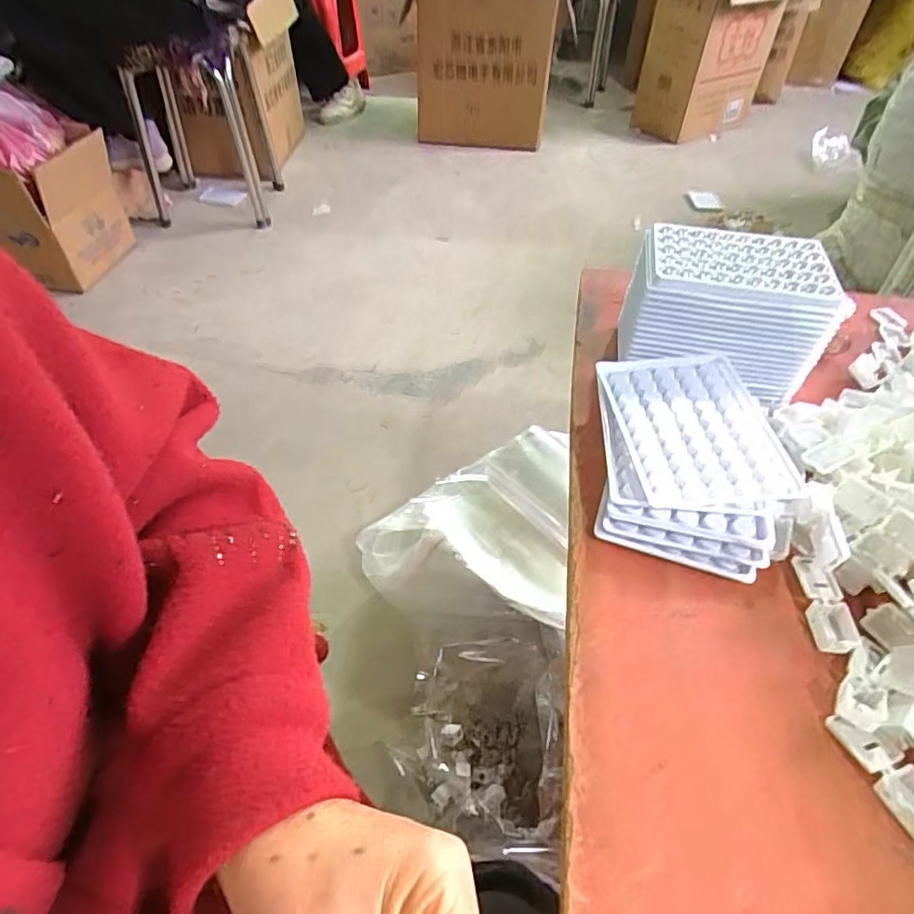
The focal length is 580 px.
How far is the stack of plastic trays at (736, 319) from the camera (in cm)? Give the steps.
Edge pixels: (633, 268), (835, 334)
Physical size ≈ 15.9 cm
Apparent size = √((835 − 633)² + (334 − 268)²) = 213 px
Distance = focal length × physical size ÷ apparent size = 580 × 15.9 ÷ 213 = 43.3 cm
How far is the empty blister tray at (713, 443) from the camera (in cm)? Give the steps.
Edge pixels: (596, 366), (804, 496)
Physical size ≈ 16.0 cm
Apparent size = √((804 − 596)² + (496 − 366)²) = 245 px
Distance = focal length × physical size ÷ apparent size = 580 × 16.0 ÷ 245 = 37.9 cm
